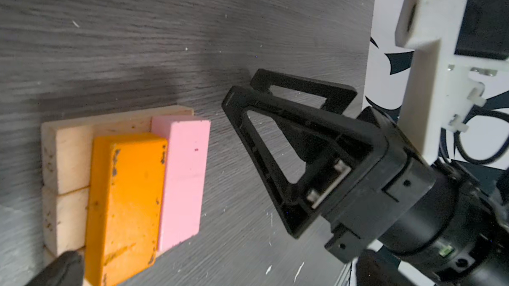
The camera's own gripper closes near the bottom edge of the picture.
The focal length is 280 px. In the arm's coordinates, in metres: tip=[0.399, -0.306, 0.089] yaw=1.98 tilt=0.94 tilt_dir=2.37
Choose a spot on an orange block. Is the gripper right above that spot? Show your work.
Orange block: pixel (124, 207)
Spot straight below the gripper: (132, 224)
Error right in the picture ≈ -0.004 m
Error up in the picture ≈ 0.009 m
Picture right, in the arm's axes = (cos(yaw), sin(yaw)) = (cos(1.98), sin(1.98)) = (-0.398, 0.917)
Picture up, in the arm's axes = (-sin(yaw), cos(yaw)) = (-0.917, -0.398)
Move = error right × picture right + error up × picture up = -0.004 × (-0.398, 0.917) + 0.009 × (-0.917, -0.398) = (-0.007, -0.007) m
Target = tip + move = (0.399, -0.306) + (-0.007, -0.007) = (0.392, -0.313) m
Length of the move = √((-0.007)² + (-0.007)²) = 0.010 m
Lined up (within 0.02 m)? 0.010 < 0.02, so yes
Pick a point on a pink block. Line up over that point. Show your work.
Pink block: pixel (181, 179)
Spot straight below the gripper: (132, 224)
Error right in the picture ≈ 0.028 m
Error up in the picture ≈ 0.010 m
Picture right, in the arm's axes = (cos(yaw), sin(yaw)) = (cos(1.98), sin(1.98)) = (-0.398, 0.917)
Picture up, in the arm's axes = (-sin(yaw), cos(yaw)) = (-0.917, -0.398)
Move = error right × picture right + error up × picture up = 0.028 × (-0.398, 0.917) + 0.010 × (-0.917, -0.398) = (-0.020, 0.022) m
Target = tip + move = (0.399, -0.306) + (-0.020, 0.022) = (0.379, -0.284) m
Length of the move = √((-0.020)² + 0.022²) = 0.030 m
Already lined up (within 0.02 m)? 0.030 ≥ 0.02, so no
